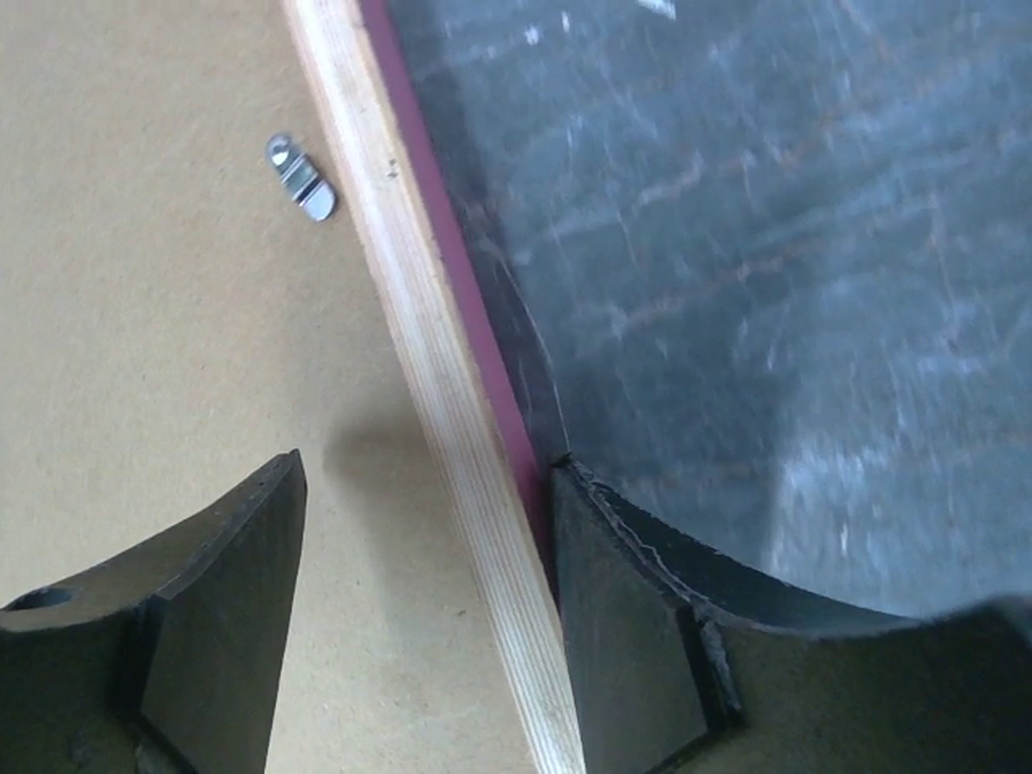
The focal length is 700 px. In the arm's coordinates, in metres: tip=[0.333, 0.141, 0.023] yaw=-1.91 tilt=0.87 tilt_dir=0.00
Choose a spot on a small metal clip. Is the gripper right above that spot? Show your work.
Small metal clip: pixel (310, 192)
Spot straight below the gripper: (426, 465)
Error right in the picture ~ -0.031 m
Error up in the picture ~ 0.062 m
Picture right, in the arm's axes = (cos(yaw), sin(yaw)) = (cos(-1.91), sin(-1.91)) = (-0.333, -0.943)
Picture up, in the arm's axes = (-sin(yaw), cos(yaw)) = (0.943, -0.333)
Move = error right * picture right + error up * picture up = -0.031 * (-0.333, -0.943) + 0.062 * (0.943, -0.333) = (0.069, 0.009) m
New position = tip + move = (0.333, 0.141) + (0.069, 0.009) = (0.402, 0.150) m
Length of the move = sqrt(0.069**2 + 0.009**2) = 0.070 m
Lined up (within 0.02 m)? 0.070 >= 0.02, so no
